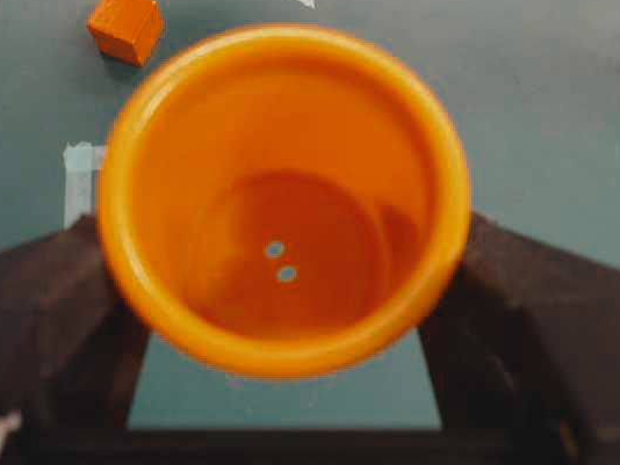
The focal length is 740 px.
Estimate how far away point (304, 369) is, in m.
0.105
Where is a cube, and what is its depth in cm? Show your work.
Location: (124, 24)
Edge pixels: (95, 9), (156, 40)
Apparent size = sqrt((156 - 95)^2 + (40 - 9)^2) = 68 px
Real size ≈ 3.3 cm
Depth = focal length * real size / apparent size = 740 * 3.3 / 68 = 35.9 cm
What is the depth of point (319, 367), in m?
0.105
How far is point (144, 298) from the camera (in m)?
0.109
